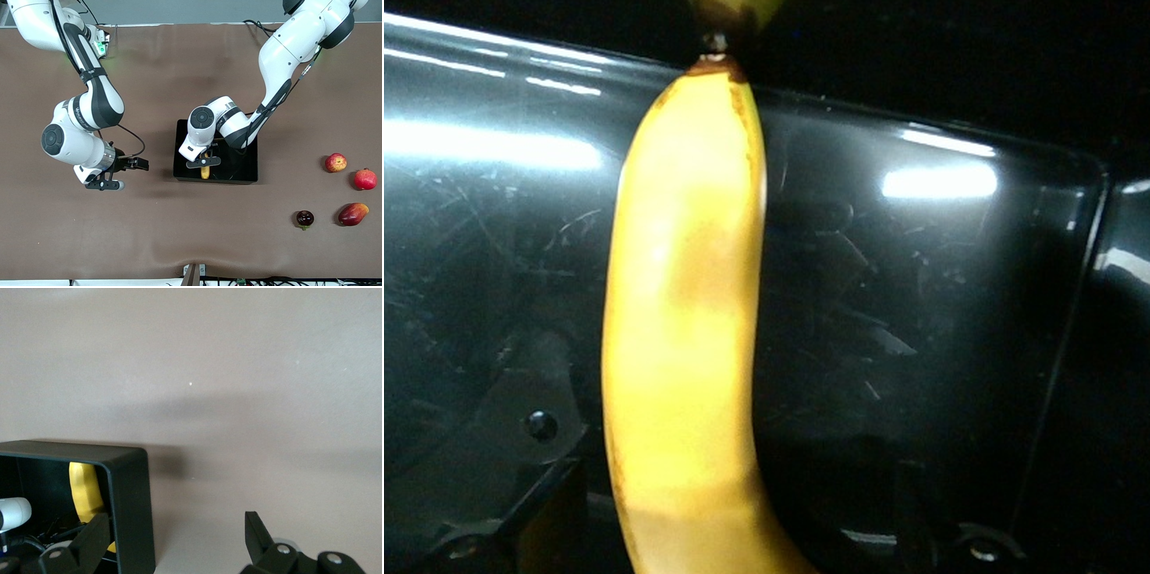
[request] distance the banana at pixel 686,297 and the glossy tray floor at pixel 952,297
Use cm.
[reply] 8.0 centimetres
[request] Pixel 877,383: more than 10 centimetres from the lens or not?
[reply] yes
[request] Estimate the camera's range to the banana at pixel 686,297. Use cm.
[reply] 11.8 centimetres
